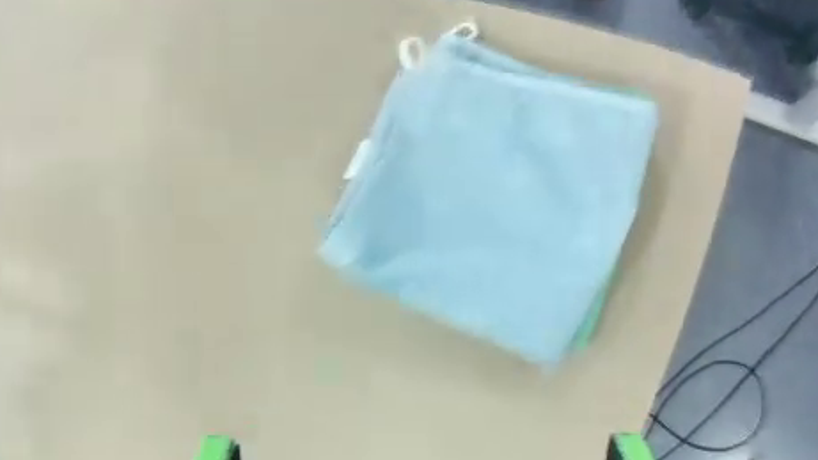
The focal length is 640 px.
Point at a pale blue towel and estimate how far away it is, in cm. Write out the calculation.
Location: (488, 208)
Endpoints: (439, 318), (549, 73)
Apparent span = √((549 - 439)² + (318 - 73)²) = 269 px
Real span ≈ 18.5 cm
Depth = focal length · real span / apparent span = 640 · 18.5 / 269 = 44.0 cm
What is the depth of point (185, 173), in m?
0.55
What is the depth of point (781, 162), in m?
1.16
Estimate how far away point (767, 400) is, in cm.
118.7
